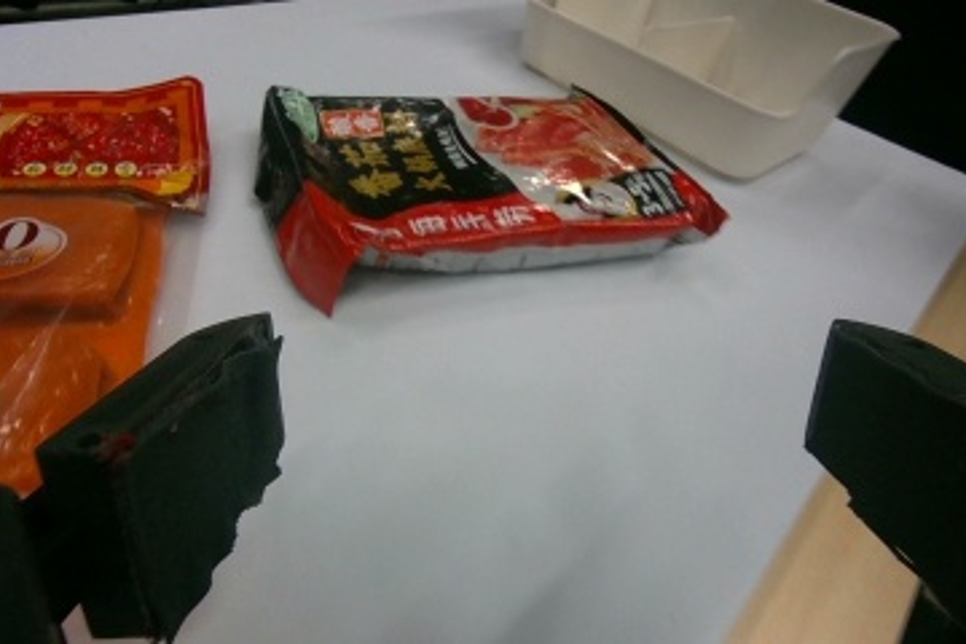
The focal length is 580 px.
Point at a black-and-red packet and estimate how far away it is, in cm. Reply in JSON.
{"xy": [487, 167], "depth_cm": 29.1}
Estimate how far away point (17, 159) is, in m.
0.25
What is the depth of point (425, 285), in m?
0.26
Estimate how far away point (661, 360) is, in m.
0.25
